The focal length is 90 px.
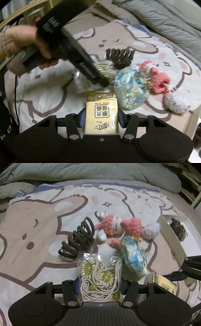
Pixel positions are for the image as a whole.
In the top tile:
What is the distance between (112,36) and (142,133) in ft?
1.44

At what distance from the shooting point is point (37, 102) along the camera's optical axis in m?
0.21

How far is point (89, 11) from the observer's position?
70.5 cm

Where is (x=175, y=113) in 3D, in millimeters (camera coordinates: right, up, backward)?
(193, -69, -187)

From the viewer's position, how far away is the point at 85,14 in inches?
26.63

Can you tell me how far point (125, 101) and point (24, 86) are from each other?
31.9cm

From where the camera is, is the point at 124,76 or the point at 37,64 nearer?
the point at 37,64

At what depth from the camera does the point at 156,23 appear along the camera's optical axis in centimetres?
43.5

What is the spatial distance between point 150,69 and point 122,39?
10.26 inches

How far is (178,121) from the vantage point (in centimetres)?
17.2

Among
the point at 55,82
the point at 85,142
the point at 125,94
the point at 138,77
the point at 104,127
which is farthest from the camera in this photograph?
the point at 55,82

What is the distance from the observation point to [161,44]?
13.84 inches

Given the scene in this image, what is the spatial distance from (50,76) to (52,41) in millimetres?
198

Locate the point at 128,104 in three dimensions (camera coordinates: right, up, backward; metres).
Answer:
(0.055, -0.036, -0.191)

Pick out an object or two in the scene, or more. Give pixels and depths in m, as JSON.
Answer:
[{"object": "yellow tissue pack", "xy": [101, 113], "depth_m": 0.126}]

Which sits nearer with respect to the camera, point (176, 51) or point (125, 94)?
point (125, 94)

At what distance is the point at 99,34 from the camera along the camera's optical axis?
429 millimetres

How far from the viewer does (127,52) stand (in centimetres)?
25.3
